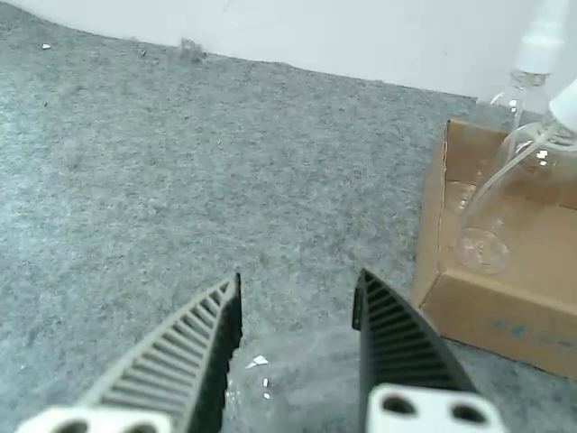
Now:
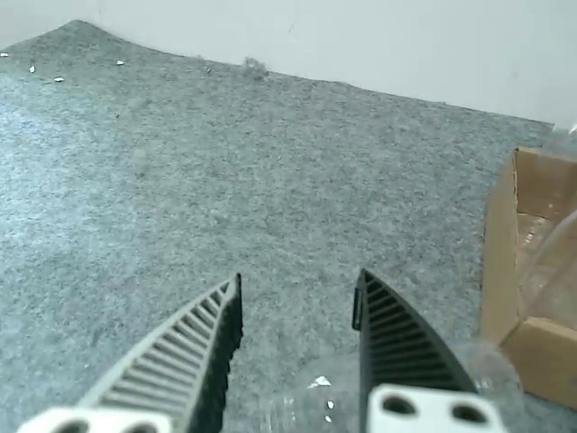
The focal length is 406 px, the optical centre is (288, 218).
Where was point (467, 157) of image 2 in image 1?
[402, 134]
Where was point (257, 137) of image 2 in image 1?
[196, 122]
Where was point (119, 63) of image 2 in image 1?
[45, 47]
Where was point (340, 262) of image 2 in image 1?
[281, 243]
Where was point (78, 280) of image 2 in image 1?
[10, 279]
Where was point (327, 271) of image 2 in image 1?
[268, 253]
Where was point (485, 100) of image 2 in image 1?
[419, 77]
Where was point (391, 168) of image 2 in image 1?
[330, 148]
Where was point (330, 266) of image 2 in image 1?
[271, 248]
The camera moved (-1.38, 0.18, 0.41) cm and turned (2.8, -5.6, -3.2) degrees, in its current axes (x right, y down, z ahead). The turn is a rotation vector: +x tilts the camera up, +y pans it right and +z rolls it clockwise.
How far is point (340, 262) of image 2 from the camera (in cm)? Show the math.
Same point in image 1: (281, 243)
Lens distortion: small
With the camera's turn undone = (281, 243) rotated by (-2.8, 5.6, 3.2) degrees = (319, 264)
Shift in x = 319 - 340 = -21 px
Pixels from centre = 319 - 288 = 31 px
Depth = (focal length × move right - pixels from centre × move ahead) / shift = (406 × (-1.38) - 31 × 0.41) / (-21) = (-560.28 - 12.71) / (-21) = -572.99 / (-21) = 27.3 cm
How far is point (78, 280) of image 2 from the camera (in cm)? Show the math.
Same point in image 1: (10, 279)
Lens distortion: small
With the camera's turn undone = (10, 279) rotated by (-2.8, 5.6, 3.2) degrees = (60, 281)
Shift in x = 60 - 78 = -18 px
Pixels from centre = 60 - 288 = -228 px
Depth = (focal length × move right - pixels from centre × move ahead) / shift = (406 × (-1.38) - (-228) × 0.41) / (-18) = (-560.28 - (-93.48)) / (-18) = -466.8 / (-18) = 25.9 cm
